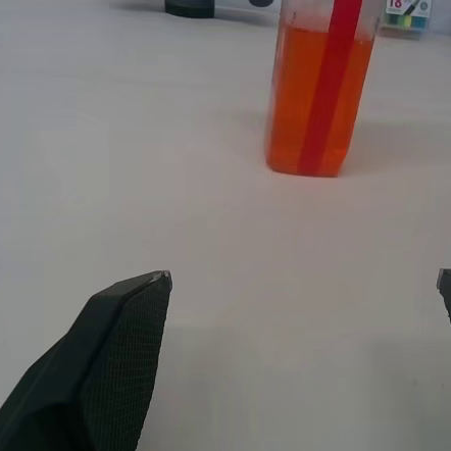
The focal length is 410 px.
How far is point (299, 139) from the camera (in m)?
0.20
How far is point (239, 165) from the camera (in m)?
0.21
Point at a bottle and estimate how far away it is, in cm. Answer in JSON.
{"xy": [326, 38], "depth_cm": 17.3}
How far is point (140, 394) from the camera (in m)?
0.08
